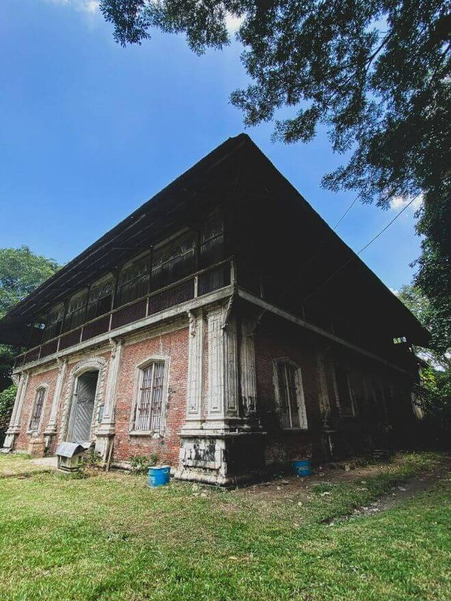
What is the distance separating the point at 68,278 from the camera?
1261 centimetres

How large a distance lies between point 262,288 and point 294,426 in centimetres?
412

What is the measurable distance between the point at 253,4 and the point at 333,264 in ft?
28.6

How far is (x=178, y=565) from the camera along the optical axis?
2.83 m

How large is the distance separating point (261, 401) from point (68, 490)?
14.8 ft

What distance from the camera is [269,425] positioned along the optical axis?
7.71 metres

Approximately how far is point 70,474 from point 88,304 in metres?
7.48

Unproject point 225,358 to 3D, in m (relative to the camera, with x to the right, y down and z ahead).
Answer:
(-0.01, 1.34, 7.05)

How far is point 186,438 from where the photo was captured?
6879 mm

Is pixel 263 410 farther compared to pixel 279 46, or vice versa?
pixel 263 410

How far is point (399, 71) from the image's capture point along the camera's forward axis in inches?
233

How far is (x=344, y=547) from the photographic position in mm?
3172

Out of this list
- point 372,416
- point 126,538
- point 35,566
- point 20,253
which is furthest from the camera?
point 20,253

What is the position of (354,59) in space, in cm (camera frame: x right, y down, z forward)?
(253, -474, 605)

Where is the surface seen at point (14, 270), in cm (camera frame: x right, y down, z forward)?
(-1897, -267, 2769)

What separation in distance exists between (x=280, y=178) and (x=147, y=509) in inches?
303

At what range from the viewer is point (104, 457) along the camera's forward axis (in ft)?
29.2

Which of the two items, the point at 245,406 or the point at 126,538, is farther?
the point at 245,406

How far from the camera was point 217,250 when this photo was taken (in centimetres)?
833

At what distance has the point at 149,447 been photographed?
8.10 meters

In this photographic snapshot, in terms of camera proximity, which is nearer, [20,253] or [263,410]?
[263,410]

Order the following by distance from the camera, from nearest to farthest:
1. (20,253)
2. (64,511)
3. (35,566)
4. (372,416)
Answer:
(35,566), (64,511), (372,416), (20,253)

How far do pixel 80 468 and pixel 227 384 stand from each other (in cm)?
488
